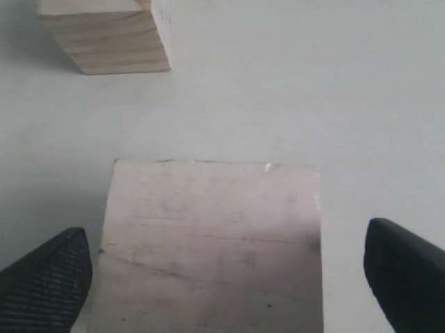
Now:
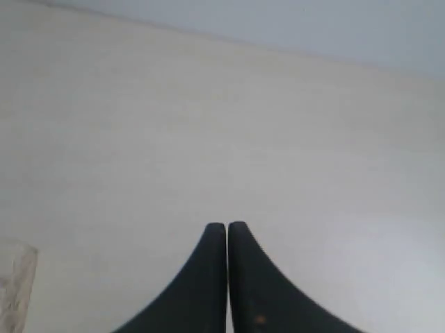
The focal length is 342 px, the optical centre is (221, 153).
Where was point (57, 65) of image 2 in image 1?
out of view
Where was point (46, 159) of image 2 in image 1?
[273, 72]
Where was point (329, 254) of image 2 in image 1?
out of view
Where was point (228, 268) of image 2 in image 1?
on the gripper
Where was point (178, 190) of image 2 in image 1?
out of view
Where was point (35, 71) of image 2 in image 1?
out of view
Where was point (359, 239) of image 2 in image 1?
out of view
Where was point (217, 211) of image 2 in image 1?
out of view
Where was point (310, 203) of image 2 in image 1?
out of view
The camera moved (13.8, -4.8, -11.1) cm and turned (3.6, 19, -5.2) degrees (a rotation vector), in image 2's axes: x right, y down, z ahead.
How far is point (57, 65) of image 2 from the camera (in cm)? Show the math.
Match in image 1: out of view, so can't triangulate
Depth by eye ~ 39.0 cm
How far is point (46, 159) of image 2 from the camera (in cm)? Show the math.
Match in image 1: (273, 72)
Lens distortion: small
With the camera's turn undone = (273, 72) rotated by (-3.6, -19, 5.2) degrees = (165, 94)
Parallax in x = 165 - 46 = 119 px
Pixels from centre = 165 - 221 = -56 px
Depth = (focal length * move right - pixels from centre * move ahead) / parallax = (342 * 13.8 - (-56) * (-11.1)) / 119 = (4719.6 - 621.6) / 119 = 4098 / 119 = 34.4 cm
